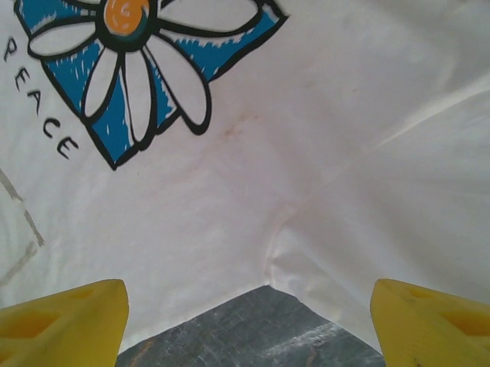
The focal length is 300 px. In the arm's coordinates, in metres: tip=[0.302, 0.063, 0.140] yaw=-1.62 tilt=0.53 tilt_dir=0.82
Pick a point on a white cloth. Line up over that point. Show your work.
White cloth: at (335, 175)
Going straight down, the gripper lands at: (322, 212)
Gap right in the picture ~ 0.008 m
Gap up in the picture ~ 0.025 m
Picture right, in the arm's axes = (cos(yaw), sin(yaw)) = (cos(-1.62), sin(-1.62)) = (-0.049, -0.999)
Picture up, in the arm's axes = (-sin(yaw), cos(yaw)) = (0.999, -0.049)
Move = gap right * picture right + gap up * picture up = 0.008 * (-0.049, -0.999) + 0.025 * (0.999, -0.049) = (0.025, -0.009) m
Goal = tip + move = (0.302, 0.063) + (0.025, -0.009) = (0.327, 0.054) m
Length of the move = sqrt(0.025**2 + (-0.009)**2) = 0.027 m
Already lined up (within 0.02 m)? 0.027 >= 0.02, so no
